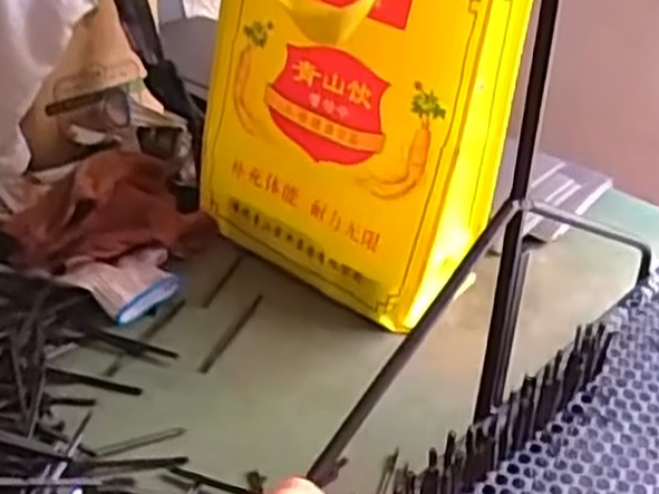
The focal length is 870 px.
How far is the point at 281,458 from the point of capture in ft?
2.051

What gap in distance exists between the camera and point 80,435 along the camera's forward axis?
2.090 ft

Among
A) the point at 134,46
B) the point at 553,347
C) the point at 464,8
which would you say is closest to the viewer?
the point at 464,8

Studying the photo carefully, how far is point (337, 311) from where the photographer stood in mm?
776

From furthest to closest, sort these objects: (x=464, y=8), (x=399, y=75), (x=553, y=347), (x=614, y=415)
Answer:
1. (x=553, y=347)
2. (x=399, y=75)
3. (x=464, y=8)
4. (x=614, y=415)

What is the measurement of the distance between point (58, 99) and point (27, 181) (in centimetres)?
9.0

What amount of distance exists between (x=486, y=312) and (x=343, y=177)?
7.16 inches

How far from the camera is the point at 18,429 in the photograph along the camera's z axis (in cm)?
62.4

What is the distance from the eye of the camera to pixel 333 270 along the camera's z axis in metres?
0.772

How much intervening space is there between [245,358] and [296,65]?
0.833 ft

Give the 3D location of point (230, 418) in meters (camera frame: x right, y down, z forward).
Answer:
(-0.074, 0.128, 0.659)

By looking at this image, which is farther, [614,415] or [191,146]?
[191,146]

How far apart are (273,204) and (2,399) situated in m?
0.283

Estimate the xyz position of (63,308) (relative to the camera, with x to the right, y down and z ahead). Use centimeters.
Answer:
(-21.9, 5.0, 73.0)

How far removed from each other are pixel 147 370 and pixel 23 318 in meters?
0.128

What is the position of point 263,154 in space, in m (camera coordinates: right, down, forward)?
(-0.060, -0.085, 0.801)

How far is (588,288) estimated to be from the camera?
2.617 feet

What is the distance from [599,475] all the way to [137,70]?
643 millimetres

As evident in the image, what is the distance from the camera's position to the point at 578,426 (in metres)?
0.541

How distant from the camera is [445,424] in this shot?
26.64 inches

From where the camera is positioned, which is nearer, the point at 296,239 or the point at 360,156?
the point at 360,156

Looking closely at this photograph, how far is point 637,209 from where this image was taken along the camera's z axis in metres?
0.929

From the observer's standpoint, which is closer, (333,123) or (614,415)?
(614,415)
